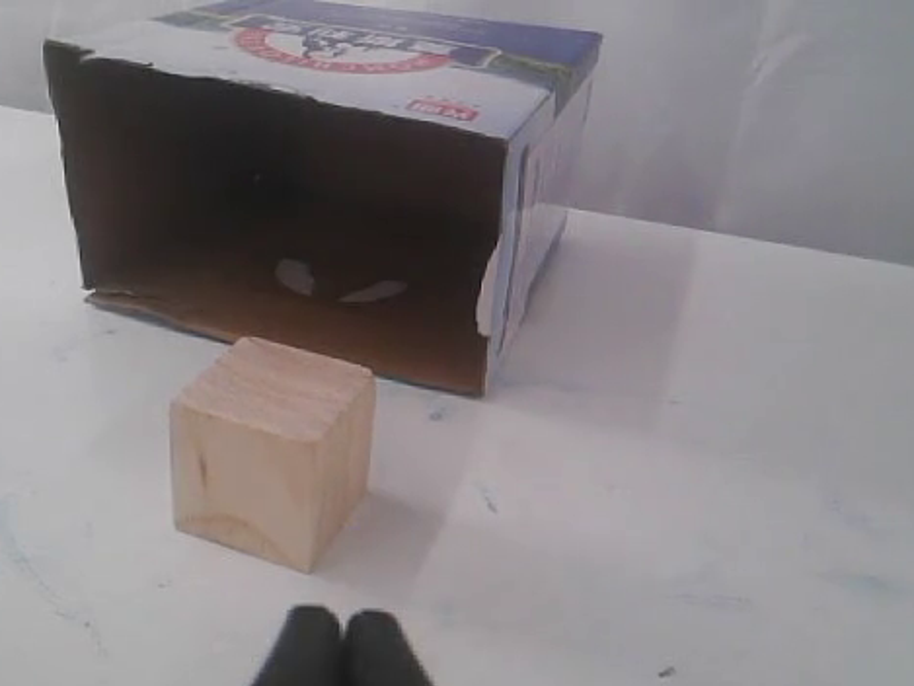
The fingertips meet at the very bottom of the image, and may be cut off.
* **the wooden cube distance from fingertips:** 221 mm
